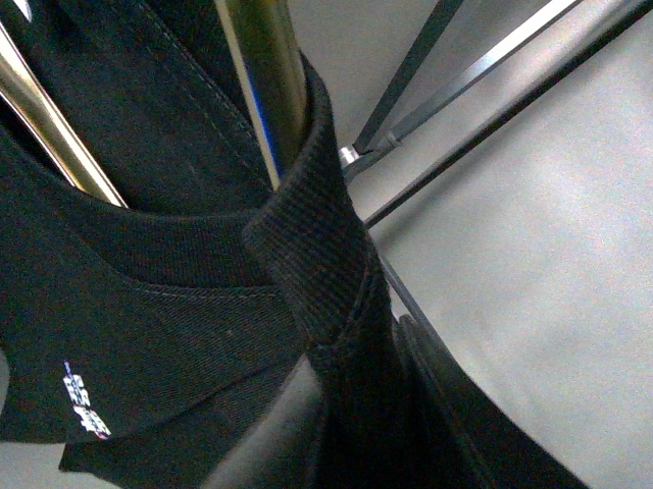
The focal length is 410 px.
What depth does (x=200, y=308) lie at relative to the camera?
11.5 cm

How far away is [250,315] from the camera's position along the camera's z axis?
112mm

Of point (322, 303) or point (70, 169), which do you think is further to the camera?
point (70, 169)

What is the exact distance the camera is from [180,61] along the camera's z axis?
9.3 centimetres

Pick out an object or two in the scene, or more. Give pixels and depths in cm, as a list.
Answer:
- tube (266,71): 6.7 cm

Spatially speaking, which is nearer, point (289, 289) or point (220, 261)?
point (289, 289)

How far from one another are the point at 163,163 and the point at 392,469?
3.65 inches

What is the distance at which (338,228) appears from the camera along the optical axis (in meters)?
0.067

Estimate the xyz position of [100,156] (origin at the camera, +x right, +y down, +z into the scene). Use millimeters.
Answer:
(-67, -28, 120)

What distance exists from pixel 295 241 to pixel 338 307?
0.013 m

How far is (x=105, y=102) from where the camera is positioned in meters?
0.112

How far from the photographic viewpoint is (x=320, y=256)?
6.6cm

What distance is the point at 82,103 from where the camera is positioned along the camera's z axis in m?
0.117

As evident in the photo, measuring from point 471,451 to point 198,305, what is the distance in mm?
80

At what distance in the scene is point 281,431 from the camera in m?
0.061

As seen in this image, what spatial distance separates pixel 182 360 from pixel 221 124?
2.89 inches

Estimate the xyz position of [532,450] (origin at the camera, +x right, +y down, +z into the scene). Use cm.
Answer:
(3.1, 3.0, 6.0)
